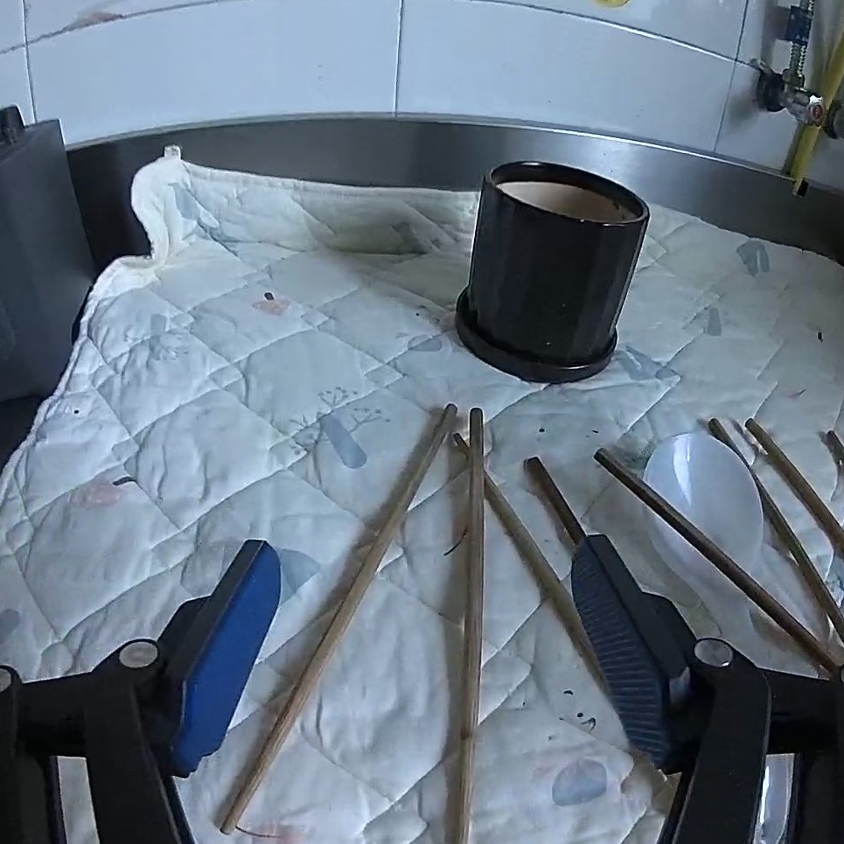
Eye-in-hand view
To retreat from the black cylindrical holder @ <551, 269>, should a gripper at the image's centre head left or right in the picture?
left
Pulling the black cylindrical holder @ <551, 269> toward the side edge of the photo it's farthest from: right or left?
left
